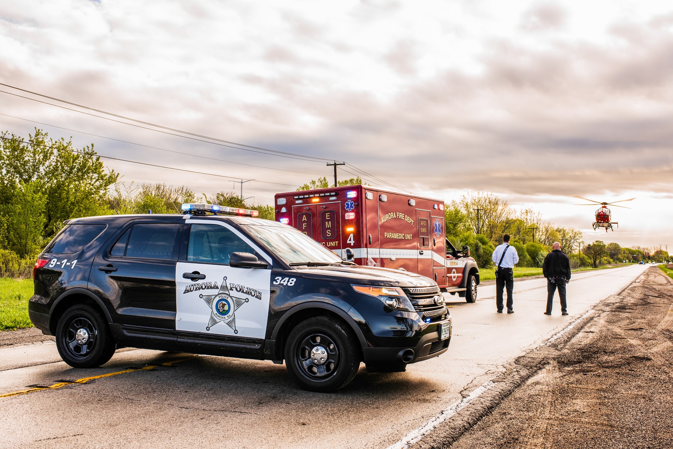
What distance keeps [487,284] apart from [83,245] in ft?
78.0

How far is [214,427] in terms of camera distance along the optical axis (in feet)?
14.4

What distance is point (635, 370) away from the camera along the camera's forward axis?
6562 mm

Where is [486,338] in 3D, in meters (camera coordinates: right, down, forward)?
(2.51, 1.92, 8.99)

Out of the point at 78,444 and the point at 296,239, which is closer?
the point at 78,444

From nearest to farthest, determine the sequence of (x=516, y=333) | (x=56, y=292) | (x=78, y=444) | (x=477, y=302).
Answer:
(x=78, y=444)
(x=56, y=292)
(x=516, y=333)
(x=477, y=302)

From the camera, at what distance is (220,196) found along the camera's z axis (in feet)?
176

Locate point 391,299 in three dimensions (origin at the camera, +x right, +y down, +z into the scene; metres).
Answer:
(0.55, 0.76, 5.38)

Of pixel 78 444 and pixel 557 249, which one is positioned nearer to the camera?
pixel 78 444

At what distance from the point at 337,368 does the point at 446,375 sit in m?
1.60

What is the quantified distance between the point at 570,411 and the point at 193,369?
170 inches

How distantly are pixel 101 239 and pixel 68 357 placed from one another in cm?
152

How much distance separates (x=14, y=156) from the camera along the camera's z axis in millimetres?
35906

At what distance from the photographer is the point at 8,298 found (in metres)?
13.9

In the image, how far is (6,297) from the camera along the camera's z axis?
1392 centimetres

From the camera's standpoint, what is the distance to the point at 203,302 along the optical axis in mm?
5918

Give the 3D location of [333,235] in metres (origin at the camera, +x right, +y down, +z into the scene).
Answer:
(-0.06, 0.24, 11.89)

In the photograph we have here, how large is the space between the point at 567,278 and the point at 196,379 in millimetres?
10135

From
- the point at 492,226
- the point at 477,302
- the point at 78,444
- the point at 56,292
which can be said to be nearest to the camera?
the point at 78,444

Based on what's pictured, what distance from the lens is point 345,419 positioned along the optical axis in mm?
4586

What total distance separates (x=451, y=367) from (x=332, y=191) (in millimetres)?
5982

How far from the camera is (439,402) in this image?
5.10 metres

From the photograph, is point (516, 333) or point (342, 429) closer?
point (342, 429)
